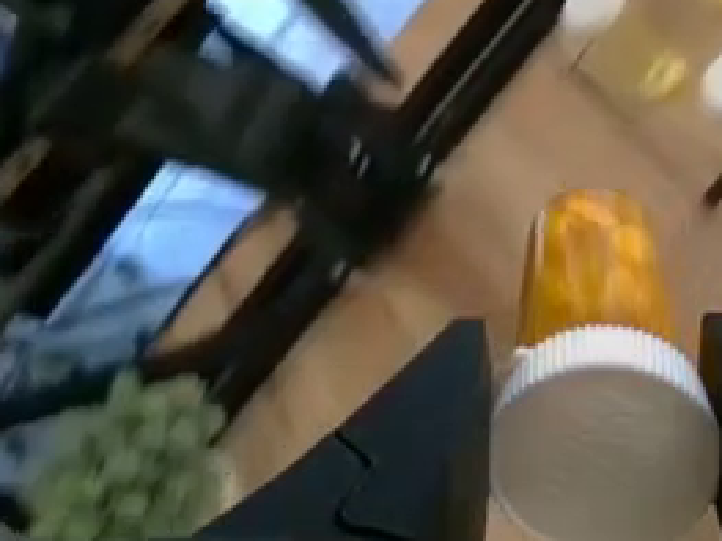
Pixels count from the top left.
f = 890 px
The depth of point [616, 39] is 40 centimeters.
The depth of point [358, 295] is 72 centimeters.
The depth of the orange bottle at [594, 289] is 11 centimeters.
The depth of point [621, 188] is 56 centimeters.
